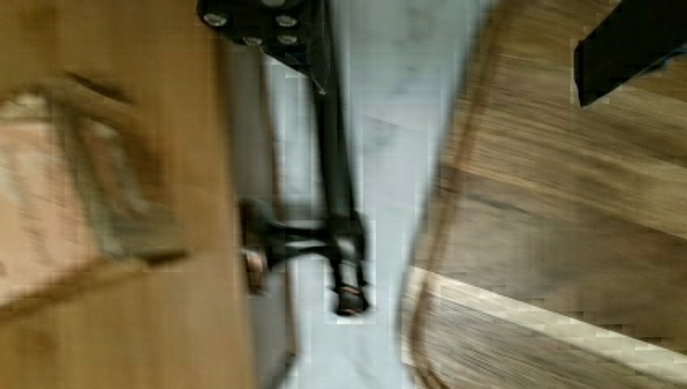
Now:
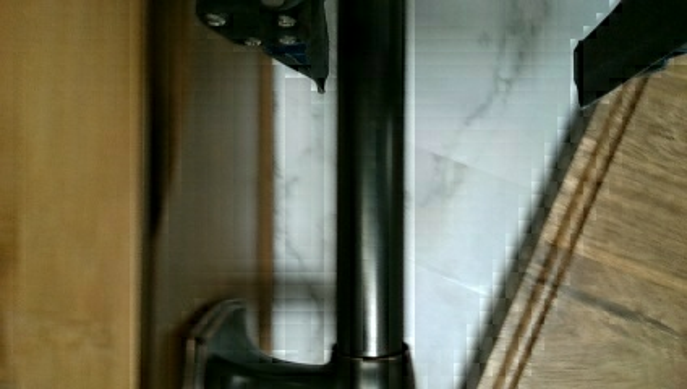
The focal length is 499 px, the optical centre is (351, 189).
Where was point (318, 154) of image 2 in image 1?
[302, 126]
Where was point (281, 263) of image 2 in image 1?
[284, 195]
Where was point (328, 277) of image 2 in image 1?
[314, 203]
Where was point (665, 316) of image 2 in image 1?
[525, 206]
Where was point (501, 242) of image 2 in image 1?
[422, 171]
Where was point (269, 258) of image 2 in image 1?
[276, 194]
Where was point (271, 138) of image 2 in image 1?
[271, 118]
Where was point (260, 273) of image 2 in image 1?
[271, 201]
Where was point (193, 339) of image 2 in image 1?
[244, 209]
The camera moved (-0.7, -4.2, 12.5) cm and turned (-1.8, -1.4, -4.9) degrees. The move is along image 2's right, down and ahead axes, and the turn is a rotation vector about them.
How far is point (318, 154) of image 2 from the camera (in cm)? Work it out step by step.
Same point in image 1: (302, 126)
Lens distortion: small
Corrected for the turn = (302, 126) rotated by (1.8, 1.4, 4.9) degrees = (320, 107)
Shift in y = 107 - 154 = -47 px
Pixels from centre = 107 - 189 = -82 px
Depth = (focal length * move down - pixels from centre * move ahead) / shift = (499 * (-4.2) - (-82) * 12.5) / (-47) = (-2095.8 - (-1025)) / (-47) = -1070.8 / (-47) = 22.8 cm
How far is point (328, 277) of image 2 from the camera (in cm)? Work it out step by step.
Same point in image 1: (314, 203)
Lens distortion: small
Corrected for the turn = (314, 203) rotated by (1.8, 1.4, 4.9) degrees = (326, 185)
Shift in y = 185 - 277 = -92 px
Pixels from centre = 185 - 189 = -4 px
Depth = (focal length * move down - pixels from centre * move ahead) / shift = (499 * (-4.2) - (-4) * 12.5) / (-92) = (-2095.8 - (-50)) / (-92) = -2045.8 / (-92) = 22.2 cm
